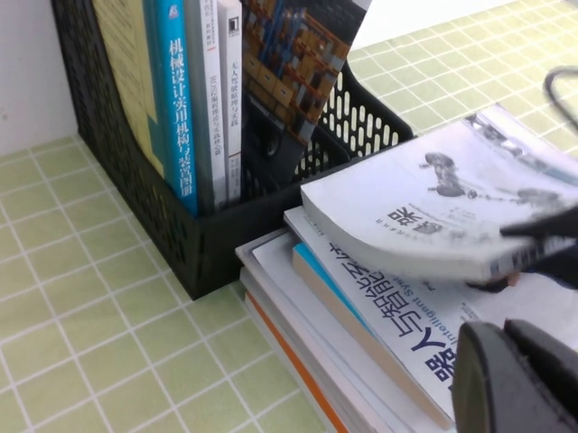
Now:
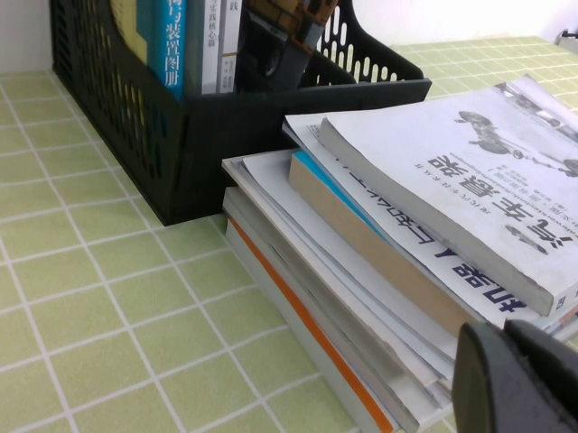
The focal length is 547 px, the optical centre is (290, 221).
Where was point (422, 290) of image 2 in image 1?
[402, 379]
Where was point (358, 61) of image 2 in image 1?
[353, 105]
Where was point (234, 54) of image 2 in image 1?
[238, 153]
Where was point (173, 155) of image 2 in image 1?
[195, 256]
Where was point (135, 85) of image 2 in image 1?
[157, 189]
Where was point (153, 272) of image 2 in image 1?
[188, 350]
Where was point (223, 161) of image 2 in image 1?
[236, 249]
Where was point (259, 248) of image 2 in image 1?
[272, 322]
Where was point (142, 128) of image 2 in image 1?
[166, 222]
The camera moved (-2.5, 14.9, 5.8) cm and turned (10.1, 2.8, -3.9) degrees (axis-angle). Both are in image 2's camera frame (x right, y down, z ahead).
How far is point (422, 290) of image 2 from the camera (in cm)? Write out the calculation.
In image 1: (402, 379)
Lens distortion: small
Without the rotation = (402, 379) rotated by (-10.1, -2.8, 3.9) degrees = (366, 495)
Shift in y = 495 − 290 = 205 px
Pixels from centre = 495 − 221 = 274 px
Depth = (focal length × move down − pixels from centre × move ahead) / shift = (547 × 14.9 − 274 × 5.8) / 205 = (8150.3 − 1589.2) / 205 = 6561.1 / 205 = 32.0 cm
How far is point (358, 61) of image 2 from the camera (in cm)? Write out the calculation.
In image 1: (353, 105)
Lens distortion: small
Without the rotation = (353, 105) rotated by (-10.1, -2.8, 3.9) degrees = (329, 207)
Shift in y = 207 − 61 = 146 px
Pixels from centre = 207 − 221 = -14 px
Depth = (focal length × move down − pixels from centre × move ahead) / shift = (547 × 14.9 − (-14) × 5.8) / 146 = (8150.3 − (-81.2)) / 146 = 8231.5 / 146 = 56.4 cm
